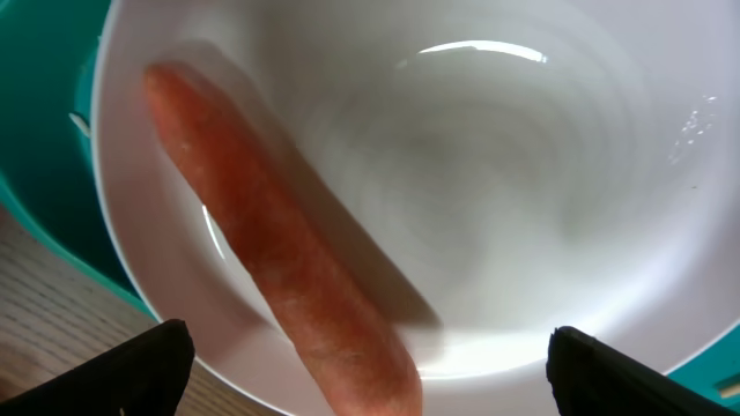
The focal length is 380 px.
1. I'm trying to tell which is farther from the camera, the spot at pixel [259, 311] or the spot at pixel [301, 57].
spot at pixel [259, 311]
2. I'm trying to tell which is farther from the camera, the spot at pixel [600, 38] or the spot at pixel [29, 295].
spot at pixel [29, 295]
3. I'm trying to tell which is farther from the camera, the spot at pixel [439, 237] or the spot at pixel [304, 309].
spot at pixel [439, 237]
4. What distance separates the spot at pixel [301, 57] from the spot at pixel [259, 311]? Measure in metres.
0.084
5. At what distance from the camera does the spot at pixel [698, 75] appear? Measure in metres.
0.099
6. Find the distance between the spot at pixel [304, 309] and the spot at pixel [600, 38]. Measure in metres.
0.103
